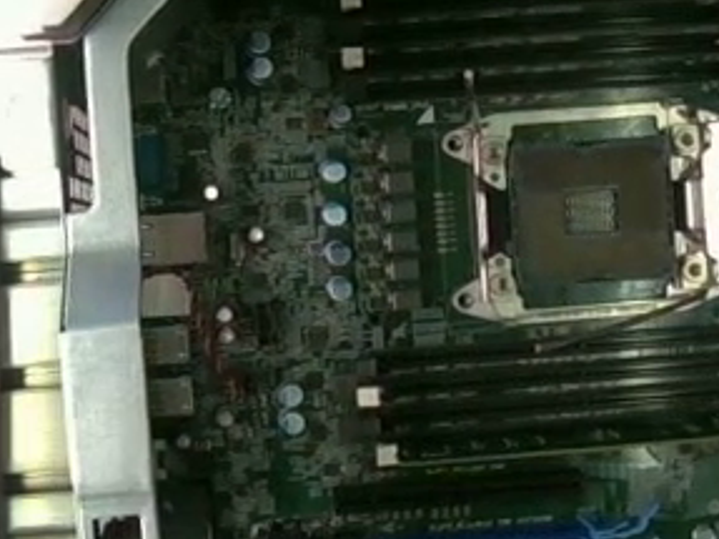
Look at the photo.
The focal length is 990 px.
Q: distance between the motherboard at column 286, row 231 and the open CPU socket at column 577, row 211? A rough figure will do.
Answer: The Euclidean distance from the motherboard at column 286, row 231 to the open CPU socket at column 577, row 211 measures 10 cm.
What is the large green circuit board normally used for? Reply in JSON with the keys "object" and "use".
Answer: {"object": "motherboard", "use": "connecting the main parts of a computer so they can work together"}
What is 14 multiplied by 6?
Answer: 14 multiplied by 6 is 84.
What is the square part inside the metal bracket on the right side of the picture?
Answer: It is a CPU socket.
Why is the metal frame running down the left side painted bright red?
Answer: The metal frame on the left isn't red; it is silver-grey.
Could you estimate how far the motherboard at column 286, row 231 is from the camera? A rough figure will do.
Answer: The motherboard at column 286, row 231 appears at a camera distance of 35 cm.
